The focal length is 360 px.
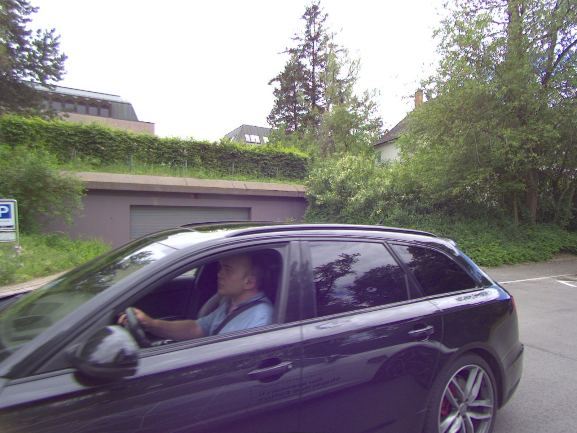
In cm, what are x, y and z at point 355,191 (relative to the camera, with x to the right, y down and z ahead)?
(273, -99, 1439)

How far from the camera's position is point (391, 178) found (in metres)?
14.8

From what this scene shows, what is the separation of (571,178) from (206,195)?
1693cm

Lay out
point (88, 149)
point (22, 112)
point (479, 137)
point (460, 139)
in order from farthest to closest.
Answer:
point (22, 112) → point (88, 149) → point (479, 137) → point (460, 139)

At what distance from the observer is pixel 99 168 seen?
1571 cm

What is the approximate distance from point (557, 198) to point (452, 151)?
6.22 meters

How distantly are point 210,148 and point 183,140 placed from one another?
1.39 meters

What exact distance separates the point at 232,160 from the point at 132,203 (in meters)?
5.66

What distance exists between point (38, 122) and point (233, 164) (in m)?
8.56

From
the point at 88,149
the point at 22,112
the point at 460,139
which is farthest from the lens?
the point at 22,112

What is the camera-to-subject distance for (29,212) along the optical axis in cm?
1230

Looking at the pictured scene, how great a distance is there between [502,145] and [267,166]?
11545mm

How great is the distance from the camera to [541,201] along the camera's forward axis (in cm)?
1436

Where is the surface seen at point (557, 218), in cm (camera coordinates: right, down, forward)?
(1116, 9, 1443)

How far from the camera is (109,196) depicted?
592 inches

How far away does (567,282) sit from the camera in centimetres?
837

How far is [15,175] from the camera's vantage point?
11.5 meters

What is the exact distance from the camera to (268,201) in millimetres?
18563

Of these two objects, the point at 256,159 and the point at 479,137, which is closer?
the point at 479,137

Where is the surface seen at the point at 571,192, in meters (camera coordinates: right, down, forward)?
(12.92, -1.06, 15.84)

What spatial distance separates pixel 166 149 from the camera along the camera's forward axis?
1742 centimetres

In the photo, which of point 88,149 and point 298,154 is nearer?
point 88,149

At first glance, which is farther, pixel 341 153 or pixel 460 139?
pixel 341 153
